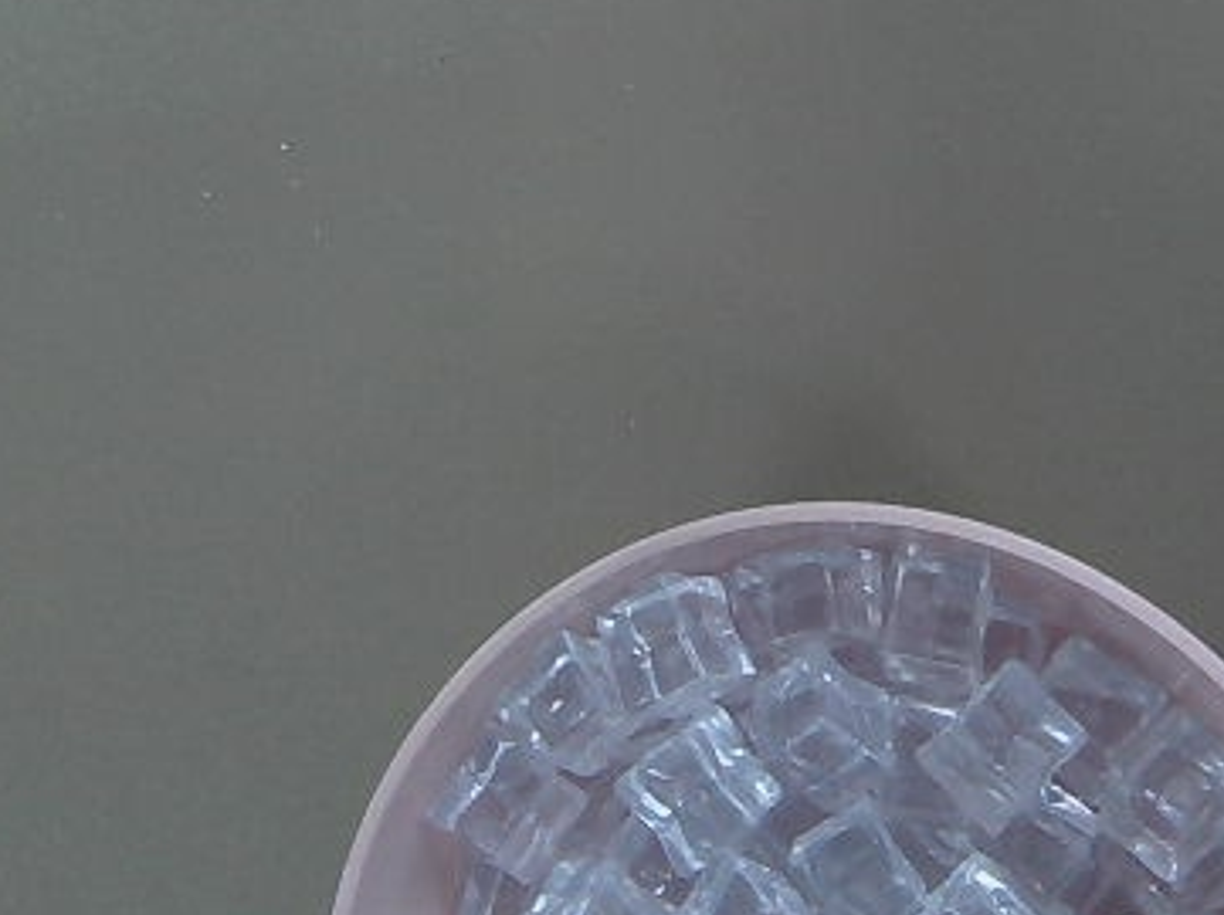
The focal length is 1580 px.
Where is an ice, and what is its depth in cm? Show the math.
Pixel: (1015, 737)
Opposite edges: (955, 801), (1054, 703)
Size in the image = sqrt((1054 - 955)**2 + (801 - 703)**2) = 139 px
Real size ~ 2.8 cm
Distance = focal length * real size / size in the image = 1580 * 2.8 / 139 = 31.8 cm
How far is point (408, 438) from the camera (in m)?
0.405
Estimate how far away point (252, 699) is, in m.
0.404
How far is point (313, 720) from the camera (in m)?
0.401
